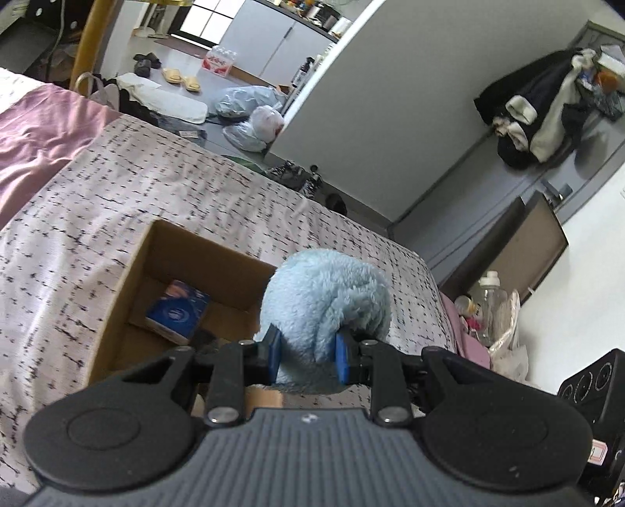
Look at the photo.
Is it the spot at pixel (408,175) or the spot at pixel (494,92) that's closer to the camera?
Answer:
the spot at pixel (494,92)
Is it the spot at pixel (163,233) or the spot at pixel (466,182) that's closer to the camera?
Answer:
the spot at pixel (163,233)
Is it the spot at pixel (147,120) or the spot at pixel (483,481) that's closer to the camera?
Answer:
the spot at pixel (483,481)
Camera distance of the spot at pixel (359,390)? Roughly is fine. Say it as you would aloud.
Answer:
thirty-nine centimetres
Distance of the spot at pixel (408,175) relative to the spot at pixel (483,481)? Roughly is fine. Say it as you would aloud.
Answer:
one hundred sixty-nine centimetres
